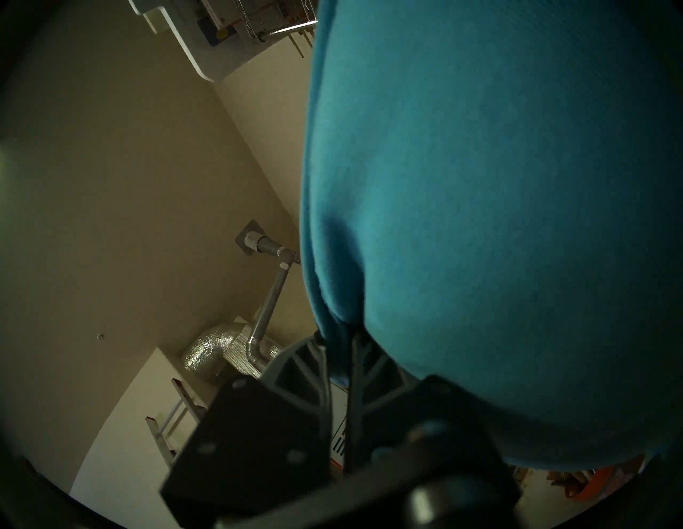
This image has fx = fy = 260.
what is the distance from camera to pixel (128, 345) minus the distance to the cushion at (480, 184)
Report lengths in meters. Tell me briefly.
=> Relative to the cushion at (480, 184), pixel (128, 345) is further back by 1.74 m.
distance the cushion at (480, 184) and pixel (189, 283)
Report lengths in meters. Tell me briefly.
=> The vector from the cushion at (480, 184) to pixel (189, 283) has a length of 2.45 m.
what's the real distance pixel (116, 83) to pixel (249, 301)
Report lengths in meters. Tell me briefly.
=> The estimated distance from pixel (249, 301) to pixel (116, 83) is 2.16 m.
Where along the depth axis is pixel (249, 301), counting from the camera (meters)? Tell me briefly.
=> The distance from the camera to pixel (249, 301) is 2.71 m.
